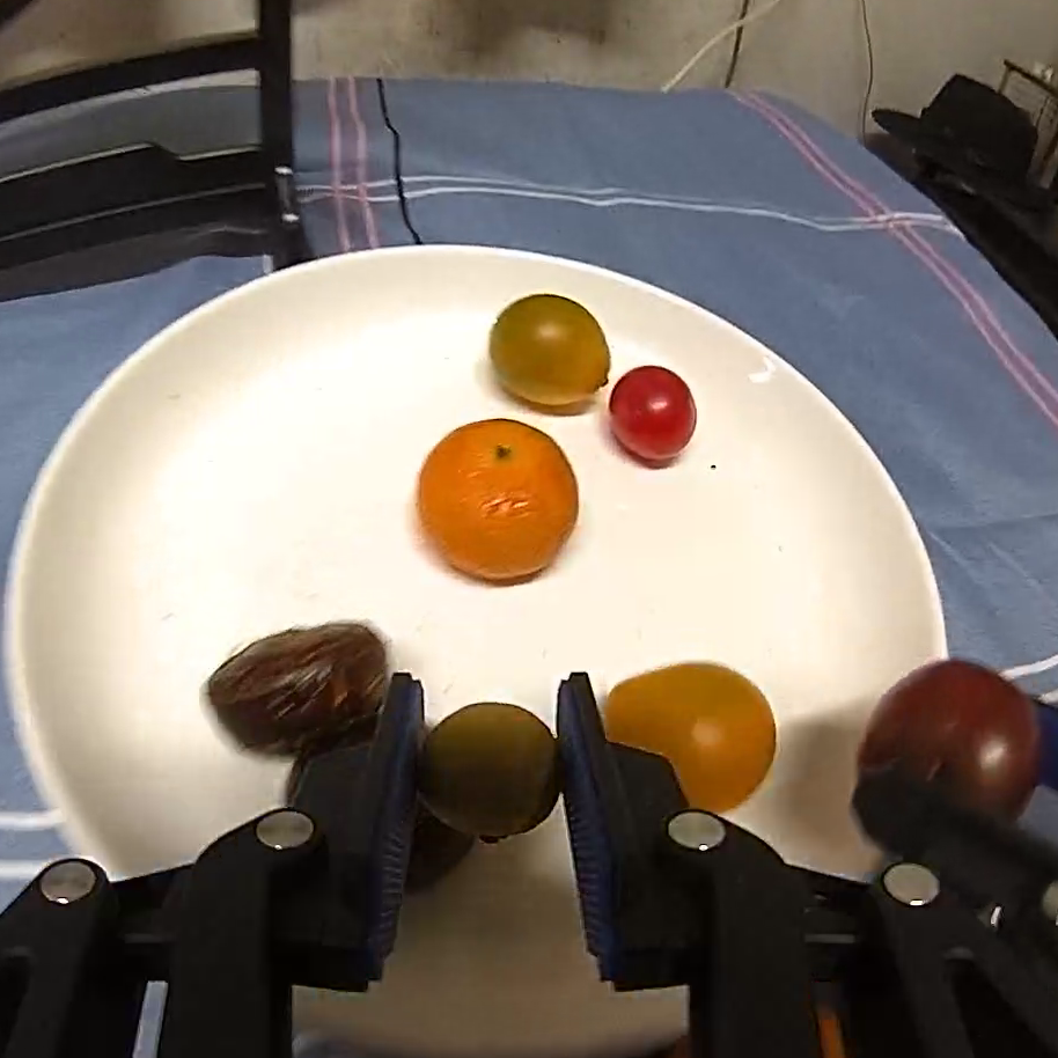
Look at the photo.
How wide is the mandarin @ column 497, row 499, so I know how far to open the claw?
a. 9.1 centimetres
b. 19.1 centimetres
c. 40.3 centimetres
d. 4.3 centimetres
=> d.
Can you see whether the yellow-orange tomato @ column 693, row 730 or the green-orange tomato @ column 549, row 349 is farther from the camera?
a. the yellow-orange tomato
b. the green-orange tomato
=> b.
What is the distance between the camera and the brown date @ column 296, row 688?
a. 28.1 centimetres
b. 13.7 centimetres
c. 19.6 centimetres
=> b.
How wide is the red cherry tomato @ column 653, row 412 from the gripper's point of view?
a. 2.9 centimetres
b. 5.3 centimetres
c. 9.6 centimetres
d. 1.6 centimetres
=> a.
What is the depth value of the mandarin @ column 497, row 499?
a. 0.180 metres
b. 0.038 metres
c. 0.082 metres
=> a.
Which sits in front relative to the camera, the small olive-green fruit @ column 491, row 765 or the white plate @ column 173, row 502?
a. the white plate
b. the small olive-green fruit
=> b.
